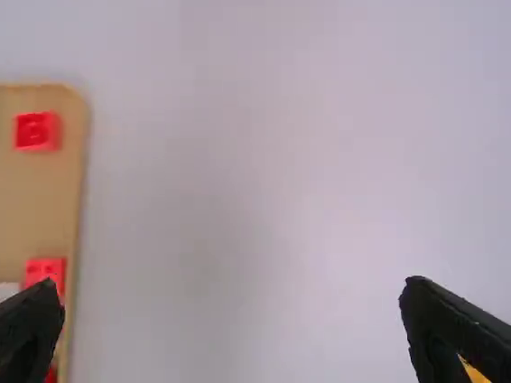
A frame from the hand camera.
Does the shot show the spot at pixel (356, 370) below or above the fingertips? The spot at pixel (356, 370) appears below the fingertips in the shot.
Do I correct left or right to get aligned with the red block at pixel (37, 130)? Relative to the gripper, the red block at pixel (37, 130) is on the left.
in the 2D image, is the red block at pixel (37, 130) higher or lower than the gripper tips In the 2D image, the red block at pixel (37, 130) appears higher than the gripper tips.
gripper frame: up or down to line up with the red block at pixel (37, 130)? In the end effector's frame, pointing straight at the red block at pixel (37, 130) requires the gripper to move down.
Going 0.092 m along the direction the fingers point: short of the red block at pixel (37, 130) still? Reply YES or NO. YES
